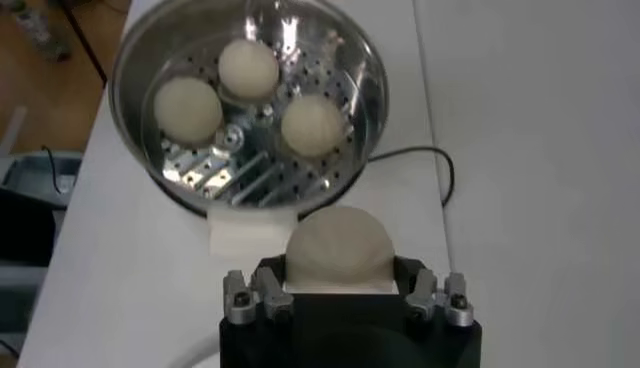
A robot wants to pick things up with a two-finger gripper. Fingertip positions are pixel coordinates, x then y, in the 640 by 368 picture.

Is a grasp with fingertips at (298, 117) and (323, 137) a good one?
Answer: No

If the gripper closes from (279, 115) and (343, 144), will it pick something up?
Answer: Yes

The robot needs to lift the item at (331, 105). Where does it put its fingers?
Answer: [[276, 121], [348, 136]]

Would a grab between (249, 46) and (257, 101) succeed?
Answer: Yes

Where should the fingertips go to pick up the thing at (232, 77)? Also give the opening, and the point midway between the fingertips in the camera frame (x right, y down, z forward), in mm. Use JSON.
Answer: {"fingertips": [[213, 76], [283, 72]], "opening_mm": 90, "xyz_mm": [-97, -144, 424]}

